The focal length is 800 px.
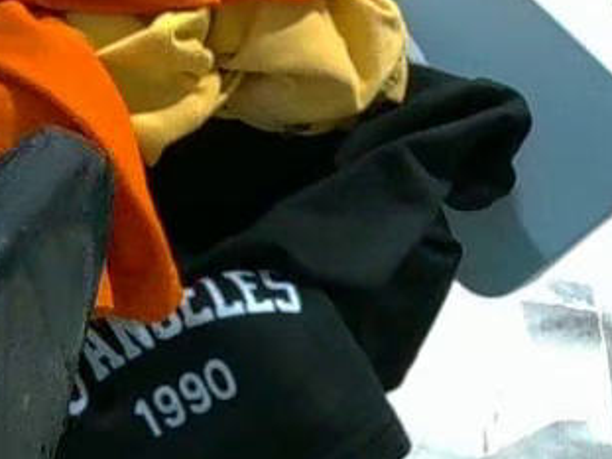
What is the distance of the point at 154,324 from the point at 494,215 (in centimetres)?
24.8

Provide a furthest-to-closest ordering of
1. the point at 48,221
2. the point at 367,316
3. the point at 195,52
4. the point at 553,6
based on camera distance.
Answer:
1. the point at 553,6
2. the point at 367,316
3. the point at 195,52
4. the point at 48,221

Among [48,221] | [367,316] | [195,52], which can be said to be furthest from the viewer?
[367,316]

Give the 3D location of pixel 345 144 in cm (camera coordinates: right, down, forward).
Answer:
(1.8, -4.0, 37.7)

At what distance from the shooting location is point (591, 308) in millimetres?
1188

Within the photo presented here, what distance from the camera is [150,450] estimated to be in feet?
1.029

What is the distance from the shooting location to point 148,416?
31.5 centimetres

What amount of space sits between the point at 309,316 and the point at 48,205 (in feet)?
0.853

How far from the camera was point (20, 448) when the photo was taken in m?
0.077

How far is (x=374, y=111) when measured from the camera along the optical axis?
0.390 m

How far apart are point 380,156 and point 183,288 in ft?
0.367

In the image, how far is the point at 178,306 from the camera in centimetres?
31.8

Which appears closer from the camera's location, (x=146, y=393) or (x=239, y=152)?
(x=146, y=393)

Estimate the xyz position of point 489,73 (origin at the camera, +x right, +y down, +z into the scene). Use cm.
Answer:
(10.9, -9.3, 47.3)

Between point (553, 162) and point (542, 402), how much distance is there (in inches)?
27.27

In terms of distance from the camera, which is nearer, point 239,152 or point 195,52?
point 195,52

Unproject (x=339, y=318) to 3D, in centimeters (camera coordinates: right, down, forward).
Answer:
(1.4, 3.7, 34.4)

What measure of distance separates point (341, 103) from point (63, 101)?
0.447 ft

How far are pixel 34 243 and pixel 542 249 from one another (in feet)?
1.401

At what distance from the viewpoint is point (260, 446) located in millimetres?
313

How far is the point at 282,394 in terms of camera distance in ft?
1.041

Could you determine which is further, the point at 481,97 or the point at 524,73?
the point at 524,73

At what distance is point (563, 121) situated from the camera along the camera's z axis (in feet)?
1.466
